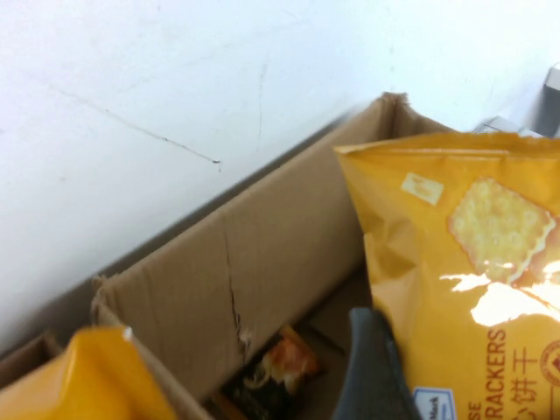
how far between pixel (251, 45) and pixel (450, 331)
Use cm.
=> Around 28.3cm, point to point.
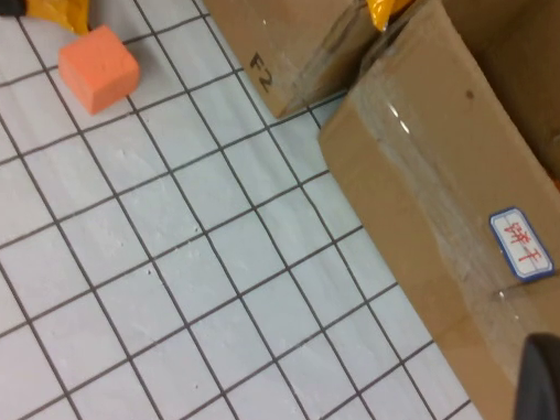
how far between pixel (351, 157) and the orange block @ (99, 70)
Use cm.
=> Around 16.8cm, point to point.
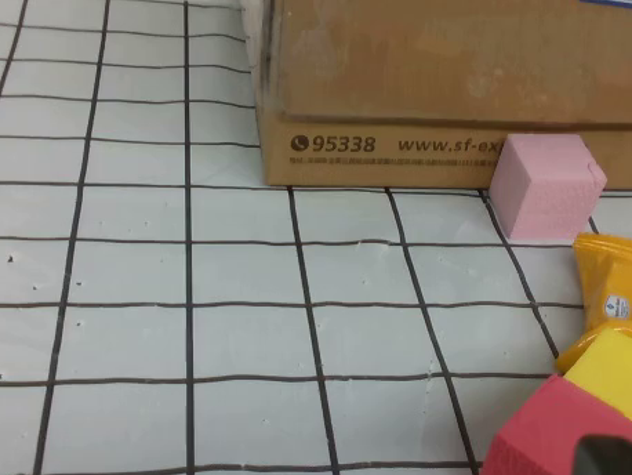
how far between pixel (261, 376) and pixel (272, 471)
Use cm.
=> Around 4.4cm, point to point.
